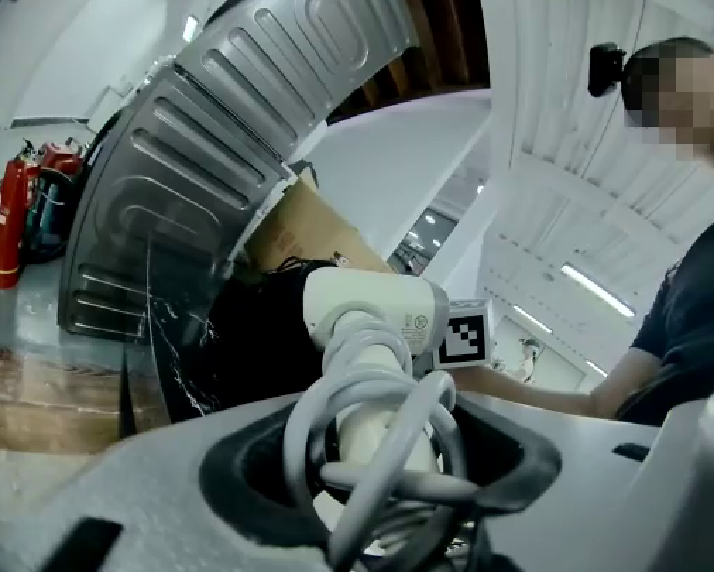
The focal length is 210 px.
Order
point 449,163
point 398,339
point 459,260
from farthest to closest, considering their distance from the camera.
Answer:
1. point 459,260
2. point 449,163
3. point 398,339

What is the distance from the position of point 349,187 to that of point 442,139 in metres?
0.838

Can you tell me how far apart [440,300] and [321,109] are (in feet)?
2.652

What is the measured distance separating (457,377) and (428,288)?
14.7cm

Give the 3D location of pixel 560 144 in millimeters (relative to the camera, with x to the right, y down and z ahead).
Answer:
(1752, -1272, 1160)

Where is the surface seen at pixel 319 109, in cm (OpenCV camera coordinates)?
(-14.5, -61.4, 61.9)

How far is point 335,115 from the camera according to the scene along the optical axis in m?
1.792

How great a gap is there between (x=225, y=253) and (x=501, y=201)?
2531 millimetres

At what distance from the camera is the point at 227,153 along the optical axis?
53.6 cm

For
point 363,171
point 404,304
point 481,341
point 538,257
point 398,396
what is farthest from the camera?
point 538,257

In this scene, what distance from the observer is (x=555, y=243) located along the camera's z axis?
7.313 ft

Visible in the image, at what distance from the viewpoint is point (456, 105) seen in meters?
1.414

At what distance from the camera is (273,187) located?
70.2cm

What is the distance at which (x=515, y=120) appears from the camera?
116.0 cm

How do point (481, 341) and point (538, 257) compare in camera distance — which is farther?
point (538, 257)

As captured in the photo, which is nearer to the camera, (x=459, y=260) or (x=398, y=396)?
(x=398, y=396)

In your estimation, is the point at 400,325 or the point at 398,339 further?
the point at 400,325

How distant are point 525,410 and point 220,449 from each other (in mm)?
113

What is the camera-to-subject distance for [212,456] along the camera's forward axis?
0.048 meters

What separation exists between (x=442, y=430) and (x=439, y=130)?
6.511ft

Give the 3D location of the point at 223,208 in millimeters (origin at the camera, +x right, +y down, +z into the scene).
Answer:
(-443, -253, 630)

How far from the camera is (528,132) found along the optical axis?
4.387 ft

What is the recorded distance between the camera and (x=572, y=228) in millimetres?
1771
